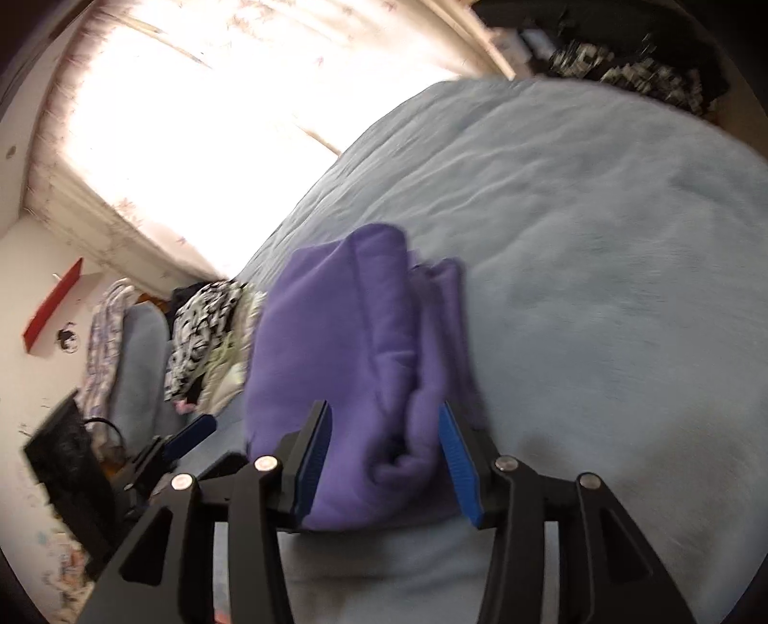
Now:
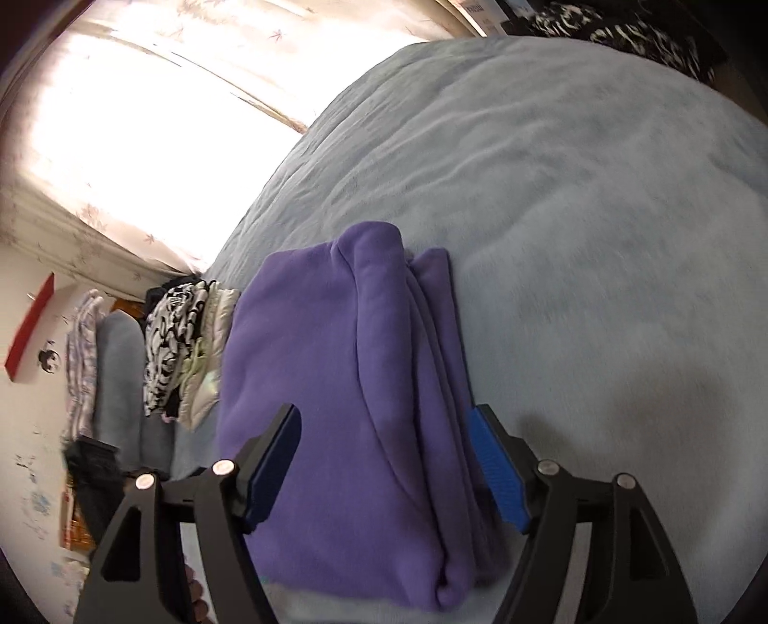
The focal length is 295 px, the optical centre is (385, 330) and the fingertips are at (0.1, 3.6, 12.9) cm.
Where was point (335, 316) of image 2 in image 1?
[350, 307]
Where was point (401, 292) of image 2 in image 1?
[405, 281]
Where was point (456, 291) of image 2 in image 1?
[465, 290]
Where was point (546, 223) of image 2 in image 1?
[536, 238]
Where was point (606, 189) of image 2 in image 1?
[584, 211]
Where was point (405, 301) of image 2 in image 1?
[408, 289]
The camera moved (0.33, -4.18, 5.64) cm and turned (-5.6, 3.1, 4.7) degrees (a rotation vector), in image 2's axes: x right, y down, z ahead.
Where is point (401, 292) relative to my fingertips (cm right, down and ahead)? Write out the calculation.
Match in image 1: (405, 281)
Lens distortion: small
Without the rotation = (405, 281) rotated by (5.6, -3.1, -4.7) degrees = (384, 250)
Parallax in y = 250 − 292 = -42 px
Pixels from centre = 250 − 330 = -80 px
Depth = (focal length × move down − pixels from centre × move ahead) ÷ parallax = (295 × (-4.18) − (-80) × 5.64) ÷ (-42) = (-1233.1 − (-451.2)) ÷ (-42) = -781.9 ÷ (-42) = 18.6 cm
Right of the camera = (x − centre x) × depth ÷ focal length = (401 − 385) × 18.6 ÷ 295 = 1.0 cm
Down from the camera = (y − centre y) × depth ÷ focal length = (292 − 330) × 18.6 ÷ 295 = -2.4 cm
From the fingertips = (right, down, depth) − fingertips = (1.0, -2.4, 18.6) − (0.1, 3.6, 12.9) = (0.9, -6.0, 5.7) cm
Between the fingers? no
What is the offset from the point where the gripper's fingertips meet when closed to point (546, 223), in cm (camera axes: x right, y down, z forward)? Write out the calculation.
Match in image 1: (536, 238)
Lens distortion: significant, but it mostly cancels in the depth
Without the rotation = (536, 238) rotated by (5.6, -3.1, -4.7) degrees = (512, 196)
Parallax in x = 512 − 546 = -34 px
Pixels from centre = 512 − 385 = 127 px
Depth = (focal length × move right − pixels from centre × move ahead) ÷ parallax = (295 × 0.33 − 127 × 5.64) ÷ (-34) = (97.35 − 716.28) ÷ (-34) = -618.93 ÷ (-34) = 18.2 cm
Right of the camera ≈ 11.7 cm
Down from the camera ≈ -7.9 cm
From the fingertips = (right, down, depth) − fingertips = (11.7, -7.9, 18.2) − (0.1, 3.6, 12.9) = (11.6, -11.5, 5.3) cm
Between the fingers? no
